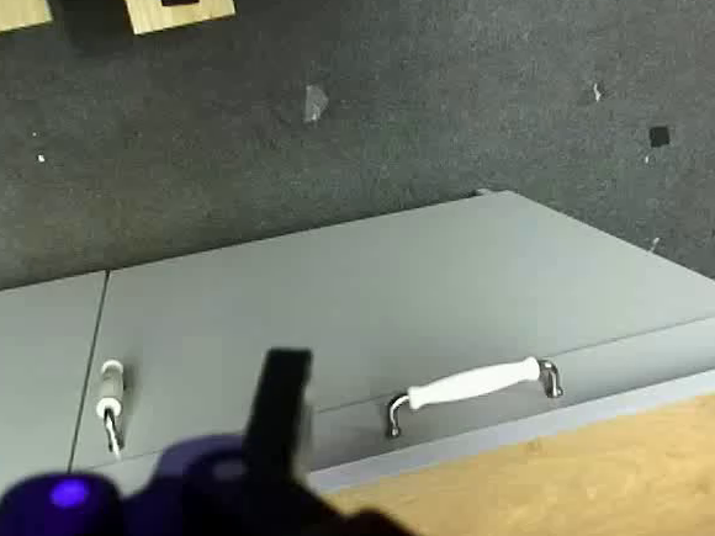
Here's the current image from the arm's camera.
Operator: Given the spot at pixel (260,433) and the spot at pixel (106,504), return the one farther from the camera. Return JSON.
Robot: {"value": "spot at pixel (260,433)"}
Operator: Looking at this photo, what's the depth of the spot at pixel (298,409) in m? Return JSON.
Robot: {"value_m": 0.135}
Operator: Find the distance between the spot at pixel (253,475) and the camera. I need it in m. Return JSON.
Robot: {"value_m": 0.116}
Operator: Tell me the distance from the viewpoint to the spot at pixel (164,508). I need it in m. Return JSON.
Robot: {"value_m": 0.115}
